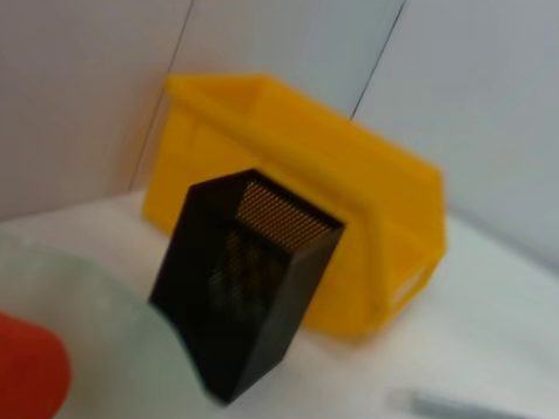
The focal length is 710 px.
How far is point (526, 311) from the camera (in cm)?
68.9
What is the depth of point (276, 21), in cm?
63.9
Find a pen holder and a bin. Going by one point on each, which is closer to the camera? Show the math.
Pen holder: pixel (251, 247), depth ≈ 37.8 cm
Bin: pixel (230, 123), depth ≈ 48.9 cm
Comparison: 37.8 < 48.9
Answer: pen holder
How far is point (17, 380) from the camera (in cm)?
29.3
